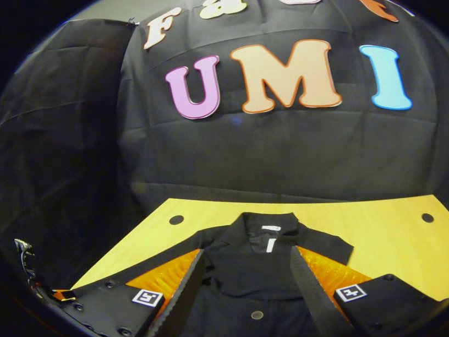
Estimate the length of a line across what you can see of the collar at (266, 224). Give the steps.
Actual size ≈ 20.1 cm
Opposite edges: (225, 230), (298, 220)
Apparent size = √((298 − 225)² + (230 − 220)²) = 74 px
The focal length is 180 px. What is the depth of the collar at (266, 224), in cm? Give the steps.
Depth = focal length × actual size ÷ apparent size = 180 × 20.1 ÷ 74 = 48.9 cm
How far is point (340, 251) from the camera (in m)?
0.360
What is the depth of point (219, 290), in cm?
31.6
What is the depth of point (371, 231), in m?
0.386
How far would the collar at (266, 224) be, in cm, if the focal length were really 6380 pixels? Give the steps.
Depth = focal length × actual size ÷ apparent size = 6380 × 20.1 ÷ 74 = 1732.9 cm
